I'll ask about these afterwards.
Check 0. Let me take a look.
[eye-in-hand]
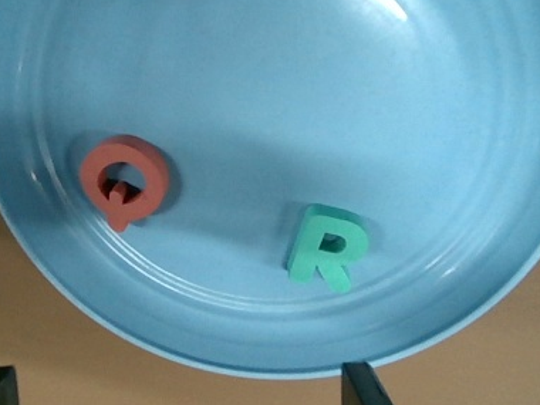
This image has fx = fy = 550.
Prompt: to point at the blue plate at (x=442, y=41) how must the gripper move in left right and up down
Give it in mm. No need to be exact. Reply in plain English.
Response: Adjust 84 mm to the right and 99 mm up.

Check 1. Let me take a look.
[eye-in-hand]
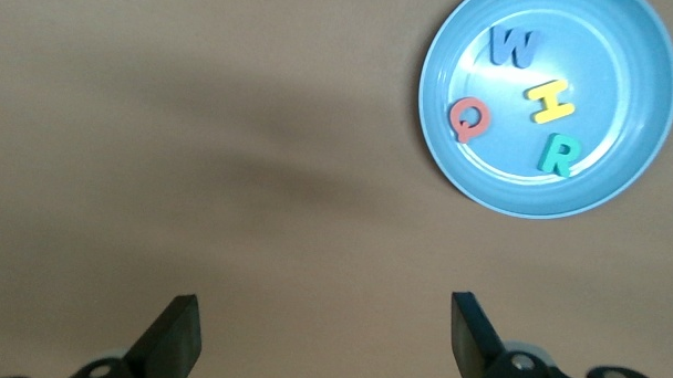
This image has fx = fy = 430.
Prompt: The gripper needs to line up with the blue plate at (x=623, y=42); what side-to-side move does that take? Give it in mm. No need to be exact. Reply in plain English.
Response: 228 mm to the right, more or less.

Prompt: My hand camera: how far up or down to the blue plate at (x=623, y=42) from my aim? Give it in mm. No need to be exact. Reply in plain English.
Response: It's 119 mm up.

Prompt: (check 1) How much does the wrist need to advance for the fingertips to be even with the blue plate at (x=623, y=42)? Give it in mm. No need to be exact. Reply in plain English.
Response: Estimated 188 mm.

